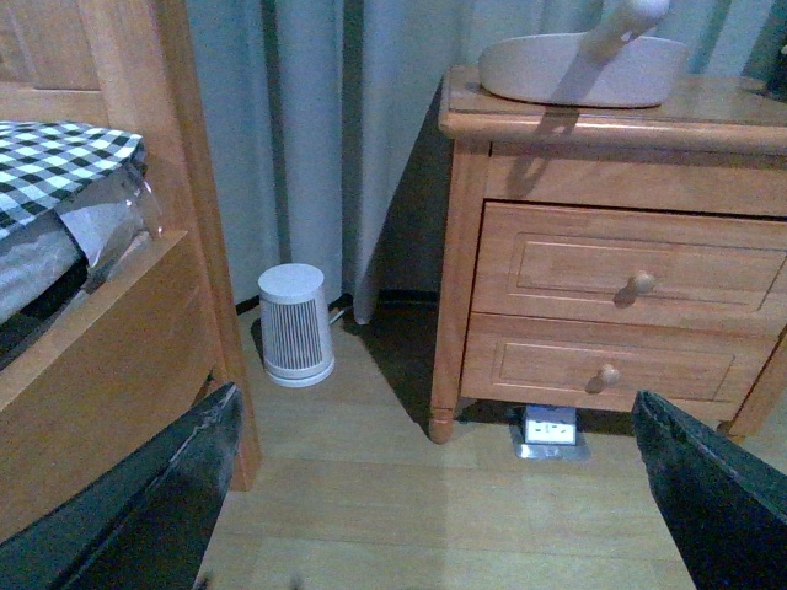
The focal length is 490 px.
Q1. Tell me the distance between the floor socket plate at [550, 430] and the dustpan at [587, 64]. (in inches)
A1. Straight line: 19.7in.

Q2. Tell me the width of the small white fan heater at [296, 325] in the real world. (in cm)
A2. Something like 11.7cm.

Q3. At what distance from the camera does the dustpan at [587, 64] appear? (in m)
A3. Its depth is about 0.482m.

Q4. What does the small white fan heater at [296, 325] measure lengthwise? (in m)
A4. Roughly 0.221m at its longest.

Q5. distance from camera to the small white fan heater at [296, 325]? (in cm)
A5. 83.0cm from the camera.

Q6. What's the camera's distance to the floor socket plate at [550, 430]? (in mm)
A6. It's about 735mm away.

